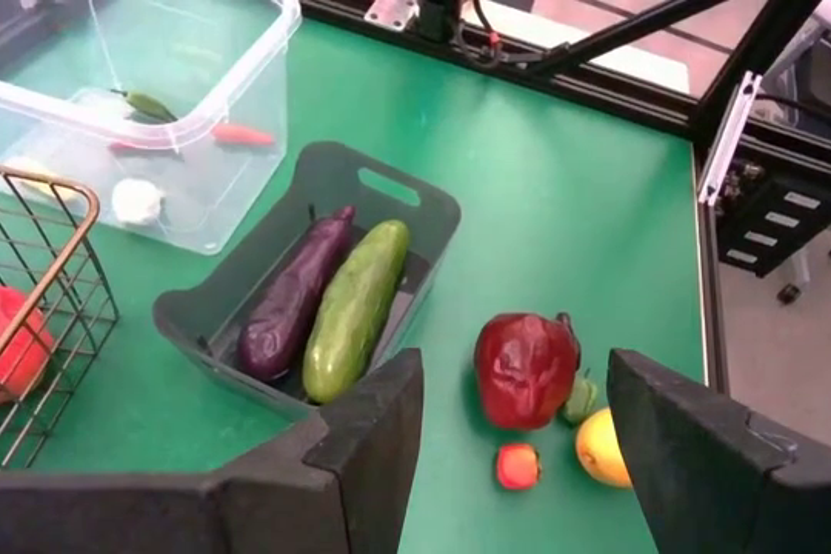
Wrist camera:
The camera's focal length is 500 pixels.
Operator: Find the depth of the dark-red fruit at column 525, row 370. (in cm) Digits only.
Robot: 34.2
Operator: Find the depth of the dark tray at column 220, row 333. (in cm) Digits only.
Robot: 37.6
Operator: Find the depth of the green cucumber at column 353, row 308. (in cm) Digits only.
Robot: 36.2
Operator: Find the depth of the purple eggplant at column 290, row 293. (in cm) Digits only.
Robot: 36.6
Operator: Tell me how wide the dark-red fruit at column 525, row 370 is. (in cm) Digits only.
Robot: 7.2
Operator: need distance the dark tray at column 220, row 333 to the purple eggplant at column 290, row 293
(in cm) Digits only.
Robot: 6.5
